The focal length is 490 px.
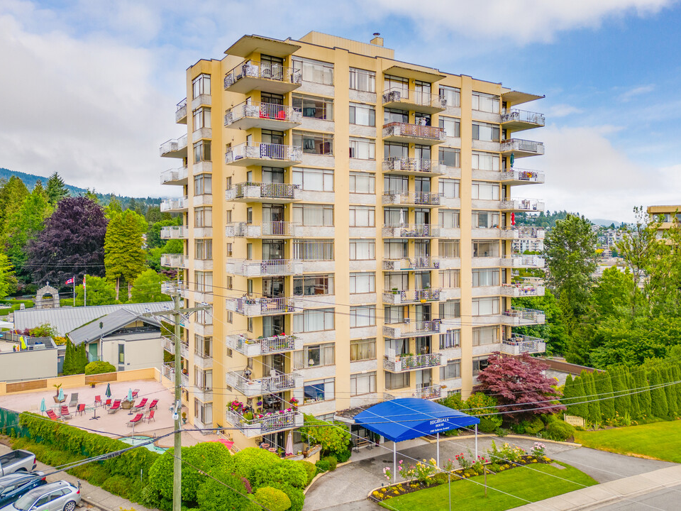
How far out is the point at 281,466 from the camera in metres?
24.6

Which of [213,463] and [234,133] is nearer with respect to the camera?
[213,463]

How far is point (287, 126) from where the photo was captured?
31.2m

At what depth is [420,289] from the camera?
3676 cm

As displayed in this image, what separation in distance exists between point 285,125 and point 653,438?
109 feet

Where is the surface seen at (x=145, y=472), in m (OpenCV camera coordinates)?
(-9.74, 10.80, 24.35)

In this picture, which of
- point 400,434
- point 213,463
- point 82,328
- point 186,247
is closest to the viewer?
point 213,463

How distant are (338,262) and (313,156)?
7.36m

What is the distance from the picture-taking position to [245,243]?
32643 millimetres

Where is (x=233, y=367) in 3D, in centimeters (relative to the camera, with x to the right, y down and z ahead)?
(-711, 743, 3271)

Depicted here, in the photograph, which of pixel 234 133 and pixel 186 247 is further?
pixel 186 247

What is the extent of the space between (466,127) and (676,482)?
90.3 ft

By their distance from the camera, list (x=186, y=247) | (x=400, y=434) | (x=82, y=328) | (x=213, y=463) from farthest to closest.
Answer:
(x=82, y=328), (x=186, y=247), (x=400, y=434), (x=213, y=463)

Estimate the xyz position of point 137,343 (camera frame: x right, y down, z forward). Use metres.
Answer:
(-20.60, 8.87, 49.47)

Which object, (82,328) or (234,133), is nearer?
(234,133)

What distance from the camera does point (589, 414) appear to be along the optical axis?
125ft

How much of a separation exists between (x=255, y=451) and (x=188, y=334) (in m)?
14.1

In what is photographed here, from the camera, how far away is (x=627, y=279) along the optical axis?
55.8m

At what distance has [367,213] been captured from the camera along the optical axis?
116 ft

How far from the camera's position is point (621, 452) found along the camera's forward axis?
33418 millimetres

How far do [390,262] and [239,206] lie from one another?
37.2 feet

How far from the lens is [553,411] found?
3577 centimetres

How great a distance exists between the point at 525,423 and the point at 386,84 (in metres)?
26.7
